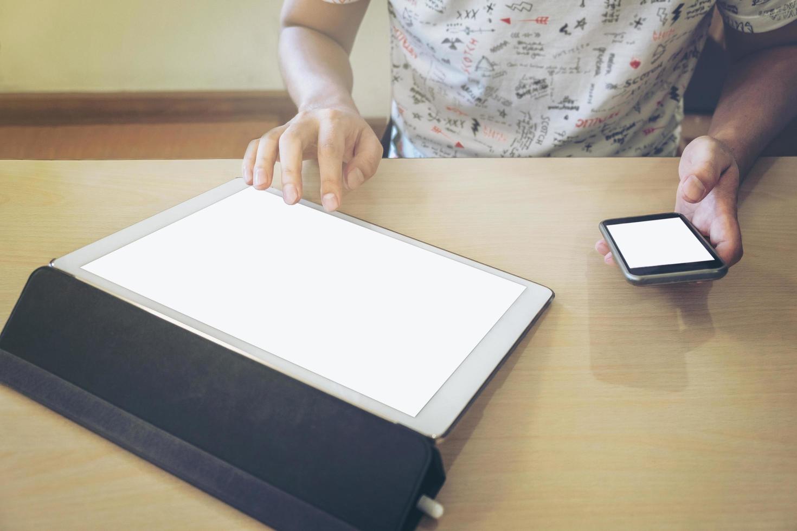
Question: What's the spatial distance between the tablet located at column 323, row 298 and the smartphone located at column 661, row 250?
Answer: roughly 21.6 cm

